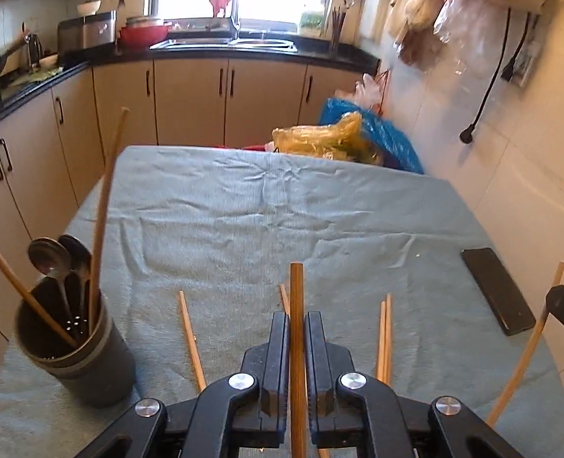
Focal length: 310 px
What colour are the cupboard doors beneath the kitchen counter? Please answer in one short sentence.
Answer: The cupboard doors are beige.
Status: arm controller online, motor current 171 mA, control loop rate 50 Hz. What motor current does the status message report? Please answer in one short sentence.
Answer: The reported motor current is 171 mA.
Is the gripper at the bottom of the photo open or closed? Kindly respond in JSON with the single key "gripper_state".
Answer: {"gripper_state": "closed"}
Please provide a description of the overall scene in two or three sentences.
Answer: The photo shows a kitchen with a covered table in the foreground, on which several wooden sticks, a container of utensils and a flat dark rectangular object can be seen. Plastic bags are gathered at the far end of the table. Behind it, cupboards run beneath a dark counter with a sink by the window.
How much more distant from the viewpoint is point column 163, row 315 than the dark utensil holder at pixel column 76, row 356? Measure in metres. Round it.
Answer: 0.14
